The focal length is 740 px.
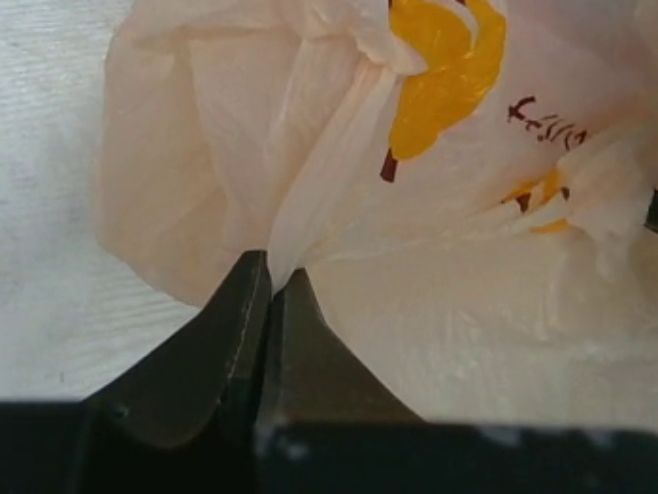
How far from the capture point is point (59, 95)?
29.8 centimetres

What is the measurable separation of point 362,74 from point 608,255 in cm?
13.0

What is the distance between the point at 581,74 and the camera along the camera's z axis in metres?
0.24

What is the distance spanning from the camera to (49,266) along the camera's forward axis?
0.30 m

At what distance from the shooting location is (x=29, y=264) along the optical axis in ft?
0.99

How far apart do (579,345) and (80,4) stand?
0.763 feet

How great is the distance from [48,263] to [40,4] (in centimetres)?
10.6

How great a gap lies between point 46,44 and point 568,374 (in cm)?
23.5

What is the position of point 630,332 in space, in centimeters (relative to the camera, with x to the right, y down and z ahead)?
(9.8, 2.8, 24.8)

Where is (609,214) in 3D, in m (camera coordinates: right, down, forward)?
(0.088, -0.011, 0.236)

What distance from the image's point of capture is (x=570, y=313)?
0.25 metres

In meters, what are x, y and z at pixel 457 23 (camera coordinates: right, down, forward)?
(0.026, -0.046, 0.149)

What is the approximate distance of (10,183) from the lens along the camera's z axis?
0.30m

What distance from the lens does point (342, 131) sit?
0.15 metres

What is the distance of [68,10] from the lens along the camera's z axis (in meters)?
0.29

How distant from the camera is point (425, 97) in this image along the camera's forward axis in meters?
0.15
